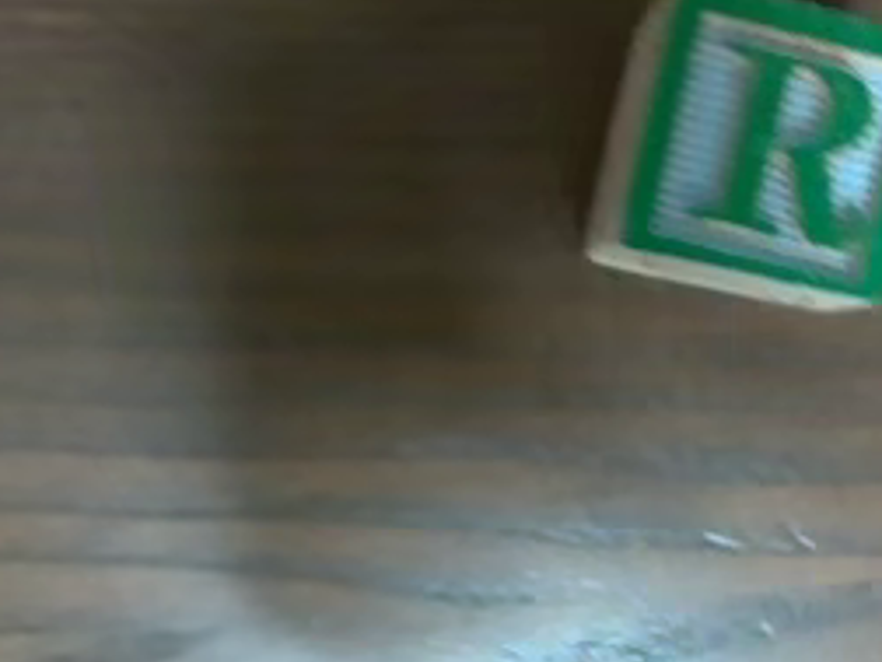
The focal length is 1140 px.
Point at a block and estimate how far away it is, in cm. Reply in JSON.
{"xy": [782, 96], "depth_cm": 11.5}
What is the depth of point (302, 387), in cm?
14.8
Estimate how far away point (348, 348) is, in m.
0.147
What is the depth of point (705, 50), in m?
0.114
